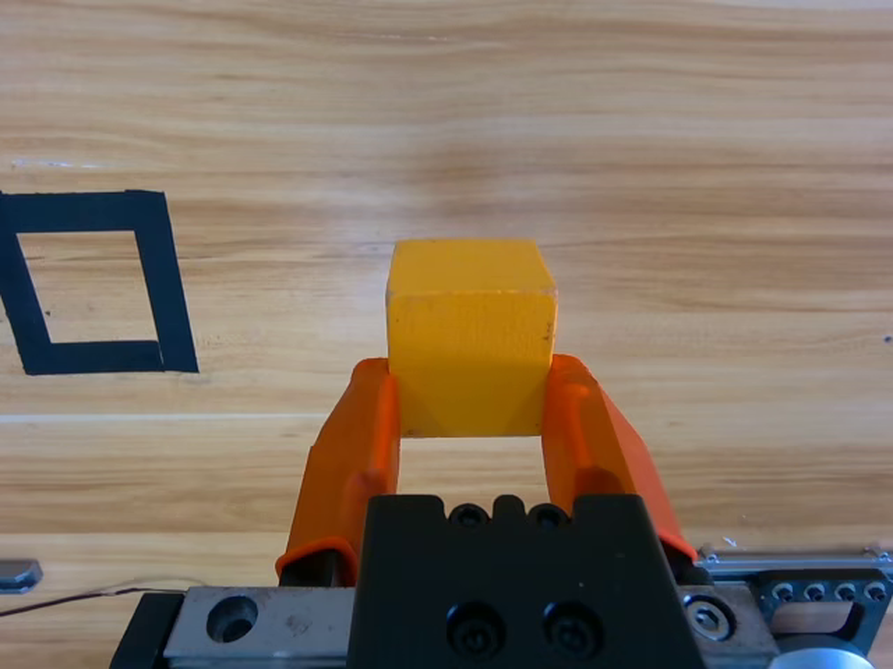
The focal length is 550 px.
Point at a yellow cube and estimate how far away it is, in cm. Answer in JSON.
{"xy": [469, 300], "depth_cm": 12.5}
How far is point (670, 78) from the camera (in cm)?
25.4
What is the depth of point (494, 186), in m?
0.27
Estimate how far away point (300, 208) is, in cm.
27.8
